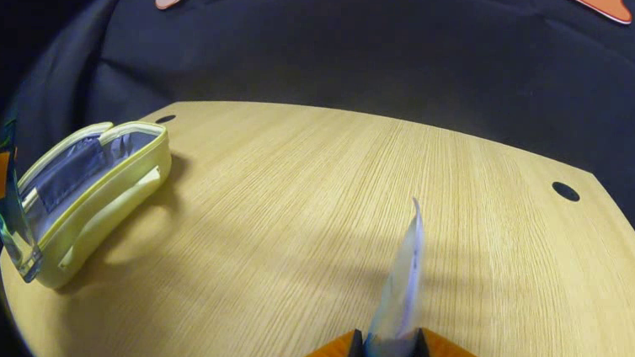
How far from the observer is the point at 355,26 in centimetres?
40.0

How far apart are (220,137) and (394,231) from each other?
0.368 metres

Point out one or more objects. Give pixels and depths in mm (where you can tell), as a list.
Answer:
- wooden table [314, 227]: 255 mm
- translucent blue-and-white tube [402, 292]
- held bottle [14, 232]
- suitcase [87, 189]

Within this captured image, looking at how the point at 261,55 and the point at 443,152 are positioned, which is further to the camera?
the point at 261,55

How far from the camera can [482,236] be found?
0.227 m

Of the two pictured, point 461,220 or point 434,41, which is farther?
point 434,41

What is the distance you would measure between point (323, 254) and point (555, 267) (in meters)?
0.233

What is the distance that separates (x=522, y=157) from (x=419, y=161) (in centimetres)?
21.0

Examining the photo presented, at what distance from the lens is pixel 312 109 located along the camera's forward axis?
1.853 ft

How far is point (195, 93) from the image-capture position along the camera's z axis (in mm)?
663

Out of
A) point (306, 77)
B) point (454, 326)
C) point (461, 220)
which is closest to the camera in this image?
point (454, 326)

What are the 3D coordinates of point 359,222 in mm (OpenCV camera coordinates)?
(40, 48, 257)

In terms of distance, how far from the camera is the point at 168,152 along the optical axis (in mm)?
331

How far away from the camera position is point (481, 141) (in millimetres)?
425

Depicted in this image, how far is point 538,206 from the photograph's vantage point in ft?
0.854

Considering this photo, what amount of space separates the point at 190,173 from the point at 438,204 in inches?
13.18

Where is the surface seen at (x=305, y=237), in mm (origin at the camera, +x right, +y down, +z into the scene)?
(-12, 61, 244)

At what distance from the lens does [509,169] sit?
0.340 metres
